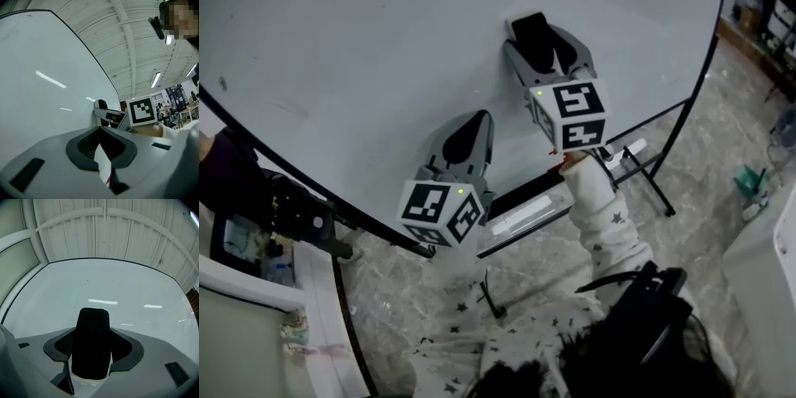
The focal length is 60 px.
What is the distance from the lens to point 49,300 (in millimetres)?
159

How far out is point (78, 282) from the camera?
21.6 cm

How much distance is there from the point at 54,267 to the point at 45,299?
0.310 meters

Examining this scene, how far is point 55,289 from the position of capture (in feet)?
0.629

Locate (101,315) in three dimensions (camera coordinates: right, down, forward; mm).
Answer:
(3, 31, 102)

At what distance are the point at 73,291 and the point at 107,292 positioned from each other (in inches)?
4.51

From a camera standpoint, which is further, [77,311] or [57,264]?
[57,264]

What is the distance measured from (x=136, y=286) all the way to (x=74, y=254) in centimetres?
166.8

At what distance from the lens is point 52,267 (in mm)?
326

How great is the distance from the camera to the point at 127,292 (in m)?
0.198

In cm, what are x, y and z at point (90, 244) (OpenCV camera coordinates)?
(-17.4, -122.7, 104.4)

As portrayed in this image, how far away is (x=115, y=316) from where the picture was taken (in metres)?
0.146

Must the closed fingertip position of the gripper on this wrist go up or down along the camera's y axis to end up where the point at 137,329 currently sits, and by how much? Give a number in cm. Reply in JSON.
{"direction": "down", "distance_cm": 2.5}

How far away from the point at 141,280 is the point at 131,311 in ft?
0.629

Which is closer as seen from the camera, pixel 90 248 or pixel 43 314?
pixel 43 314

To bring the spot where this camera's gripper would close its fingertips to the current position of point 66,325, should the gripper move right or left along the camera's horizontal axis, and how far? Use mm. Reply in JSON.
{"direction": "left", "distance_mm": 61}

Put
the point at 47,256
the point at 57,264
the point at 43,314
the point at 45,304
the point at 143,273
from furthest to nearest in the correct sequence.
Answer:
the point at 47,256 → the point at 57,264 → the point at 143,273 → the point at 45,304 → the point at 43,314

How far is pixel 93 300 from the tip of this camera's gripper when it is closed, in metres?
0.078

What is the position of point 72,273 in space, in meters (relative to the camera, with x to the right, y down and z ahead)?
(-0.130, -0.126, 0.259)

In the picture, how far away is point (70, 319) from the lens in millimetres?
132

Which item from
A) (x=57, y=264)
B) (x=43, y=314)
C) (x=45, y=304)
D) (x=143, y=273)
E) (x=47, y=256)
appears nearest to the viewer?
(x=43, y=314)

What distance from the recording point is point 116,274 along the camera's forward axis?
261 millimetres

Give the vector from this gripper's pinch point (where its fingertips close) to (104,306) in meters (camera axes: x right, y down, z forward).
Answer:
(0.033, -0.030, 0.055)

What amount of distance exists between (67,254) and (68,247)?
0.188 metres

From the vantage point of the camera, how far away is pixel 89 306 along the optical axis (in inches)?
6.22

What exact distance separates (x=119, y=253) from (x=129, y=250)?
0.925 feet

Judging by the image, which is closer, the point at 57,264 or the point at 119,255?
the point at 57,264
